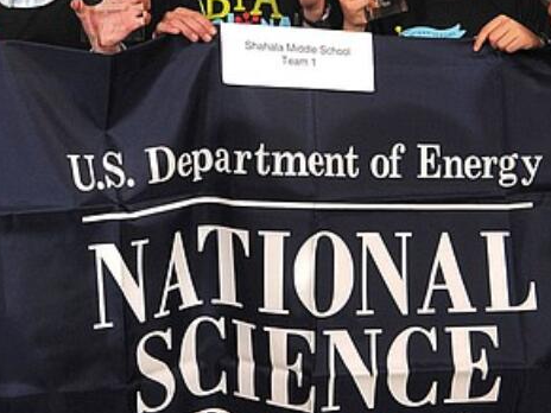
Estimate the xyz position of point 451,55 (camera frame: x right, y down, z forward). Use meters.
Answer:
(0.30, -0.26, 1.76)

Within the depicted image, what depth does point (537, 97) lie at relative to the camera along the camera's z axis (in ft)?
5.86

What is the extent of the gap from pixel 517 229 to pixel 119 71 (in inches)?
28.1

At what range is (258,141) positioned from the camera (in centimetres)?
171

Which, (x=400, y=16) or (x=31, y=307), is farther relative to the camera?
(x=400, y=16)

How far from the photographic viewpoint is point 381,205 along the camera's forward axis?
1741mm

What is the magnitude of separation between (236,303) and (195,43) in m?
0.43

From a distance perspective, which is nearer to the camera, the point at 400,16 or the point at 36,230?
the point at 36,230

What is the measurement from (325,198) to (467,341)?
334 millimetres

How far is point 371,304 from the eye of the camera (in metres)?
1.74

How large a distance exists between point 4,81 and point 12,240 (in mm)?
253

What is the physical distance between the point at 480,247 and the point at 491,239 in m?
0.02

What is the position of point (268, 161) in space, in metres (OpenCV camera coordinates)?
(-0.01, -0.07, 1.71)

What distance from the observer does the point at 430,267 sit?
69.1 inches

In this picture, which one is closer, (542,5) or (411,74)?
(411,74)

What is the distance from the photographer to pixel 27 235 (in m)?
1.67

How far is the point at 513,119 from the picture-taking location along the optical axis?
5.84 ft

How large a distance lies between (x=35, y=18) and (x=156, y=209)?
1.93 feet

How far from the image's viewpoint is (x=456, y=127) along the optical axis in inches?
69.3

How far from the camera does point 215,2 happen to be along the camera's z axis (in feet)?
7.05

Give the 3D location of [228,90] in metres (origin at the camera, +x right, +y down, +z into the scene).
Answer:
(-0.08, -0.19, 1.71)
